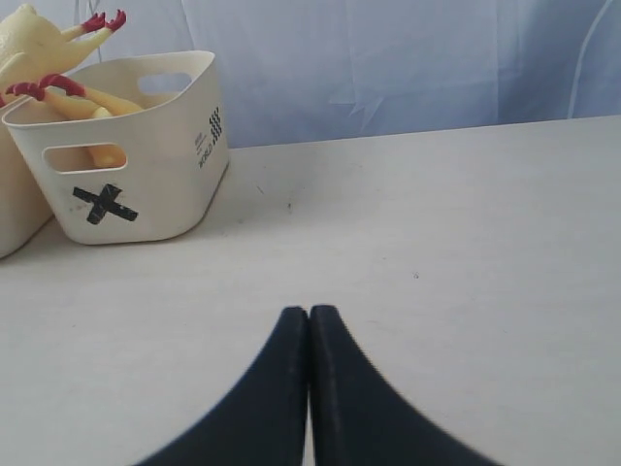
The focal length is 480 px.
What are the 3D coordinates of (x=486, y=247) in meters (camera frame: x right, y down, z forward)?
(0.163, 0.031, 0.441)

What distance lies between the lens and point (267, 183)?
601 mm

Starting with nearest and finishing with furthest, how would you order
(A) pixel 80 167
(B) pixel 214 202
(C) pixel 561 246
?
(C) pixel 561 246 → (A) pixel 80 167 → (B) pixel 214 202

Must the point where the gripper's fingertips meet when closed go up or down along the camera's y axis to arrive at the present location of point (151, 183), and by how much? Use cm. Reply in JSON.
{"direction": "up", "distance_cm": 6.0}

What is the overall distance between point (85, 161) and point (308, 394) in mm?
445

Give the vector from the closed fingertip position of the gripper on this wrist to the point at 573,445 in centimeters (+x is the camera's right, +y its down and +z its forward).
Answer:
(15.2, 10.1, 15.6)

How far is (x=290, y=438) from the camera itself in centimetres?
6.5

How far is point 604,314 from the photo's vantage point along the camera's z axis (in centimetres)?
35.6

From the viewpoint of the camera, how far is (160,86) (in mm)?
674

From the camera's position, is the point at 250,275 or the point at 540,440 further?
the point at 250,275

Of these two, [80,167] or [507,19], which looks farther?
[507,19]

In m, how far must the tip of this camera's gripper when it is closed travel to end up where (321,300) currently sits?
0.29

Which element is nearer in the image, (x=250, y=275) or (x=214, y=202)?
(x=250, y=275)

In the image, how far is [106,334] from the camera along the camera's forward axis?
400mm

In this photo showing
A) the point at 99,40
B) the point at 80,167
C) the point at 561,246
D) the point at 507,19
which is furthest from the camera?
the point at 507,19

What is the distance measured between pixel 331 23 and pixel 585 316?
0.55 meters

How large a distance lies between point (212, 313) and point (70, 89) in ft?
0.90

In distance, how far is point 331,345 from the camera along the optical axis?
94mm

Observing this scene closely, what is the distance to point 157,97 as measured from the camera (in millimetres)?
663

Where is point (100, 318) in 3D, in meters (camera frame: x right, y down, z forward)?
(-0.181, 0.092, 0.418)

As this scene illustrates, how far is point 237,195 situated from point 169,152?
132 mm

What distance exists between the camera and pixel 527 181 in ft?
1.74

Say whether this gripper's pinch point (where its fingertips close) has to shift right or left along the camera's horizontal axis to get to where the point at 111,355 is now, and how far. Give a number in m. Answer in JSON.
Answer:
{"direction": "left", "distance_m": 0.155}

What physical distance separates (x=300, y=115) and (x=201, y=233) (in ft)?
1.22

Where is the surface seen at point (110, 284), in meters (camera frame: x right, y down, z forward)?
(-0.189, 0.068, 0.457)

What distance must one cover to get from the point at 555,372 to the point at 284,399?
0.30 m

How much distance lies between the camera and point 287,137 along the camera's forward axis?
84.8 cm
